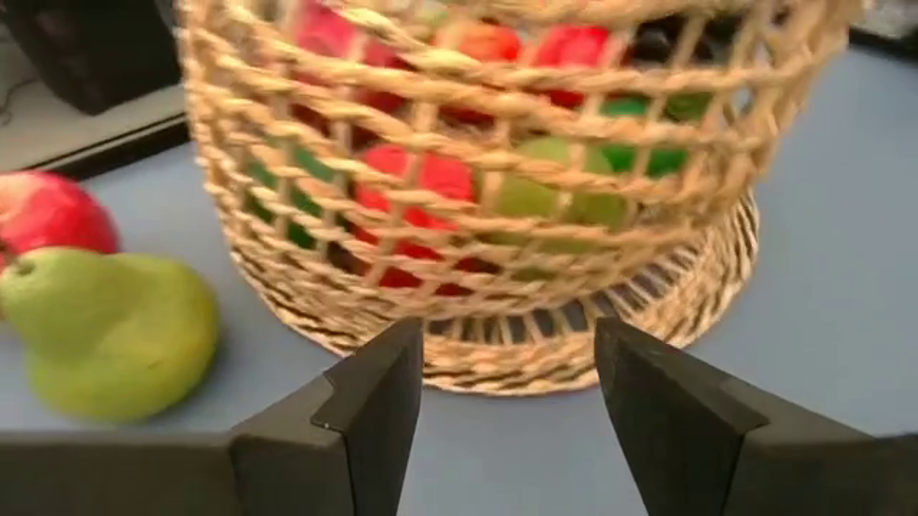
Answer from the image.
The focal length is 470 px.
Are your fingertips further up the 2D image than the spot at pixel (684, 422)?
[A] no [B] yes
[B] yes
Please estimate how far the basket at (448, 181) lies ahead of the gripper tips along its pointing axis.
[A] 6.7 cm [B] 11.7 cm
[A] 6.7 cm
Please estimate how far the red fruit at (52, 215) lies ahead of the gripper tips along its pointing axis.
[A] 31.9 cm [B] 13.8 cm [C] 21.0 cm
[B] 13.8 cm
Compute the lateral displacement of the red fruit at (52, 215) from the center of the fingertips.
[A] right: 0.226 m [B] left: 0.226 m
[B] left: 0.226 m
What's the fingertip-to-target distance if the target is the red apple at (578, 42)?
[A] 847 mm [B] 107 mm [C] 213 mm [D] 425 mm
[B] 107 mm
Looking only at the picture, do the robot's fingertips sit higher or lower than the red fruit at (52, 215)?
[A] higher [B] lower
[B] lower
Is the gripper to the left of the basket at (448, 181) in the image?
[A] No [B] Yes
[A] No
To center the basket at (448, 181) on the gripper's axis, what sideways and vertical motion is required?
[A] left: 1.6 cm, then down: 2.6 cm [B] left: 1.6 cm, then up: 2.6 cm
[B] left: 1.6 cm, then up: 2.6 cm
